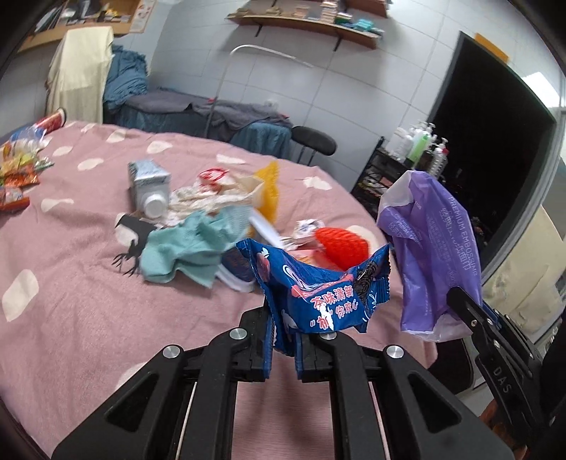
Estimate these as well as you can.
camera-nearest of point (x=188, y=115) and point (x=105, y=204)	Point (x=105, y=204)
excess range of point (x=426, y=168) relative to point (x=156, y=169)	55.6 cm
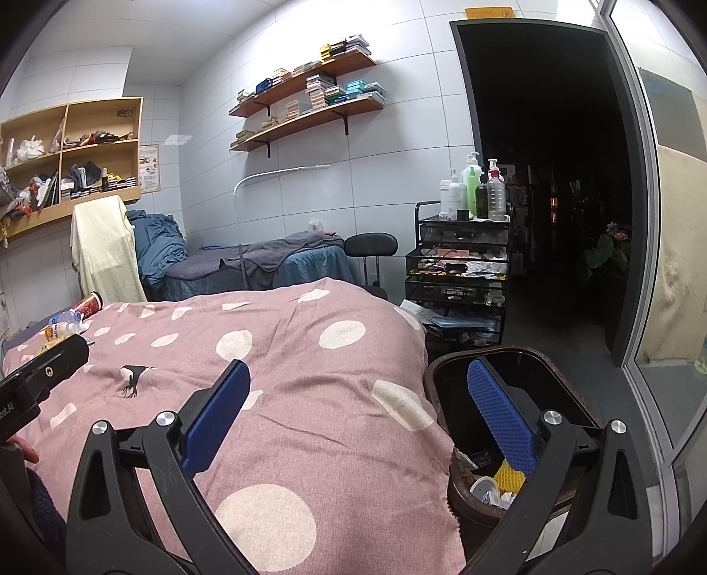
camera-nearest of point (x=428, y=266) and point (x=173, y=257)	Point (x=428, y=266)
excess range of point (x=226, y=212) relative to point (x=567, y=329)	60.2 cm
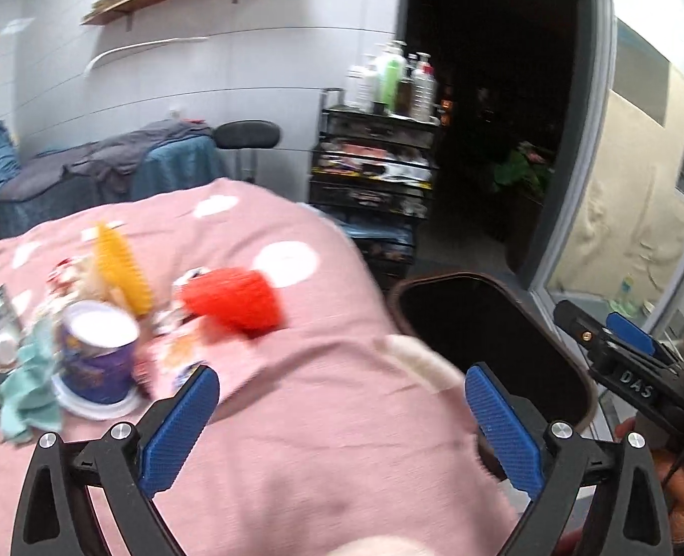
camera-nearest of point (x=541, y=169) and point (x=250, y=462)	Point (x=250, y=462)
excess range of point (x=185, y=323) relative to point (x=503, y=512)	12.5 cm
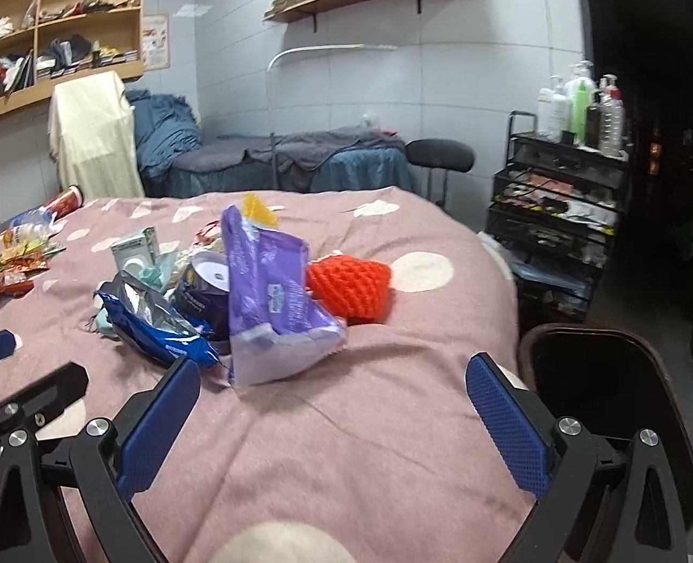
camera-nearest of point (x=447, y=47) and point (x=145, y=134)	Point (x=447, y=47)
